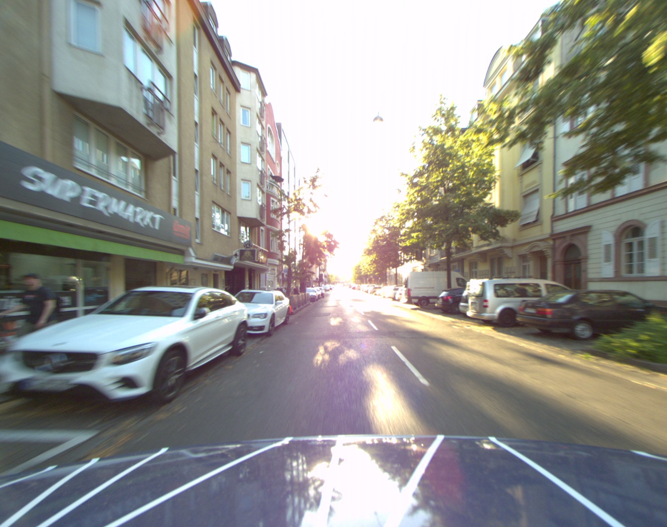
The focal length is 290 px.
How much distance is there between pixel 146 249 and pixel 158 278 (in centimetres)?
300

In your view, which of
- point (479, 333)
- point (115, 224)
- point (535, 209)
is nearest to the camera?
point (115, 224)

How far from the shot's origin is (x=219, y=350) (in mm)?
5730

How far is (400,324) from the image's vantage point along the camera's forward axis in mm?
12600

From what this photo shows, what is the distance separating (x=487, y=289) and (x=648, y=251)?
6.93 meters

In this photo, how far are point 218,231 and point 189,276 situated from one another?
4.62 meters

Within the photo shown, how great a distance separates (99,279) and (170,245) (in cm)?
240

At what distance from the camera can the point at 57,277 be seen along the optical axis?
12.7 metres

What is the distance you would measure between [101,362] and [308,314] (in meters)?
14.7

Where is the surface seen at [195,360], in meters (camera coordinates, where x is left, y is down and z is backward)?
(2.27, 1.60, -4.79)

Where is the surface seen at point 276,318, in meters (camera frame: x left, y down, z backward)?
(2.01, 2.00, -10.43)

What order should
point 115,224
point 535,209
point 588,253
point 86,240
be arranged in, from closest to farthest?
point 86,240 < point 115,224 < point 588,253 < point 535,209

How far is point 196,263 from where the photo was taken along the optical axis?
12921 millimetres

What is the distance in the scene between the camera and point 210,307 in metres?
5.83

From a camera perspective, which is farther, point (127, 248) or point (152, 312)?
point (127, 248)

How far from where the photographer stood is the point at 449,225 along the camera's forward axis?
17772 millimetres

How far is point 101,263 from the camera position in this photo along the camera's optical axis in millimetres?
9563

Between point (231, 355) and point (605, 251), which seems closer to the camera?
point (231, 355)

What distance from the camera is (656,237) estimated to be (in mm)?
11105

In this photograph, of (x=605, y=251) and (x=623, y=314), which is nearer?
(x=623, y=314)

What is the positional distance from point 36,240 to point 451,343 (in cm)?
1046

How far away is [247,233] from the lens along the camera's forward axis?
24.6m

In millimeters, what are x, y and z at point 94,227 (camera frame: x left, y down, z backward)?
(5993, -872, -7683)
